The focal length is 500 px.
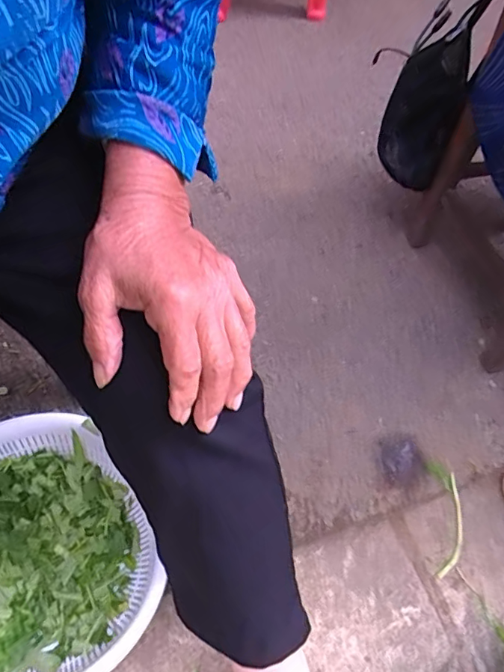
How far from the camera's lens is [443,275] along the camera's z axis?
0.855m

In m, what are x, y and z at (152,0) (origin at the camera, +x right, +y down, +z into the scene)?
(-0.060, -0.202, 0.300)

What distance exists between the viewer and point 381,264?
86.4 centimetres

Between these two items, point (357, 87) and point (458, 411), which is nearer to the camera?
point (458, 411)

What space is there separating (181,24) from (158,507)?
13.34 inches

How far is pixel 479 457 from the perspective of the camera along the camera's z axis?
0.695 metres

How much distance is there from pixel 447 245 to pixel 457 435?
32.3 cm

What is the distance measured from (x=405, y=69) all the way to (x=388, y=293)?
1.124 feet

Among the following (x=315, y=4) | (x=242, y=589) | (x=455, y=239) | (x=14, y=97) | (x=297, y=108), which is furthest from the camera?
(x=315, y=4)

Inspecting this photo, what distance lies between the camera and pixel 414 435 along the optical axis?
27.46 inches

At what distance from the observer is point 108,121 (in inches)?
12.08

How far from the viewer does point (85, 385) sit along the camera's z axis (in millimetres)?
345

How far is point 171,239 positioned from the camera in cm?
30.2

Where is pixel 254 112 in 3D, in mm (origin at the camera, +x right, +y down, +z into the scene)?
(6, -493, 1102)

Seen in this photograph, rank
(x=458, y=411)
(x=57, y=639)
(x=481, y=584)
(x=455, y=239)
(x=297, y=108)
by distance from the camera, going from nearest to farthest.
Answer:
(x=57, y=639)
(x=481, y=584)
(x=458, y=411)
(x=455, y=239)
(x=297, y=108)

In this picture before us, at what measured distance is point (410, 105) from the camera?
77.7 centimetres

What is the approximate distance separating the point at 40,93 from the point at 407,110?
66.2cm

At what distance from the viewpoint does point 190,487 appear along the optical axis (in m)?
0.346

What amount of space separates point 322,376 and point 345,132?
1.957 ft

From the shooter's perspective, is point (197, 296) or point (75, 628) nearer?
point (197, 296)

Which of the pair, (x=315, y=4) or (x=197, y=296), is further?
(x=315, y=4)

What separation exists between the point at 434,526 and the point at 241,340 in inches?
18.57

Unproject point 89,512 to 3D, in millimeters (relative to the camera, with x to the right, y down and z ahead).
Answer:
(-193, 209, 590)
